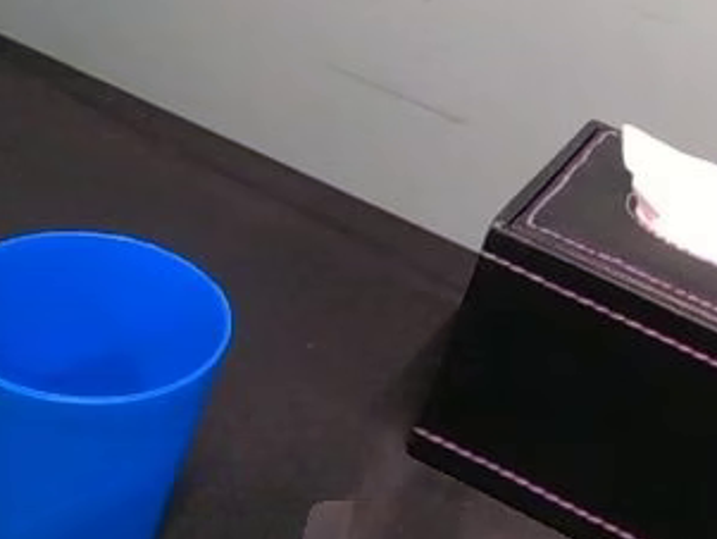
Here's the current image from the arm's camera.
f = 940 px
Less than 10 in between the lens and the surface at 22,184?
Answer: no
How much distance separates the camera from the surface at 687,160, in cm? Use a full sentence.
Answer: The range from the camera to the surface at 687,160 is 31.0 cm.
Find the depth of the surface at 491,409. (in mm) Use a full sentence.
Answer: The distance from the camera to the surface at 491,409 is 304 mm.
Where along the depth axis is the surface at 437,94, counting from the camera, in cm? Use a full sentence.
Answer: The z-distance from the camera to the surface at 437,94 is 70.7 cm.
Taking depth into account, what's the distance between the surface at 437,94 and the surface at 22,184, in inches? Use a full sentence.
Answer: The actual distance between the surface at 437,94 and the surface at 22,184 is close to 14.5 in.
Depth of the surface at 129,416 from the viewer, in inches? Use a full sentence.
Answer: The range from the camera to the surface at 129,416 is 8.1 in.
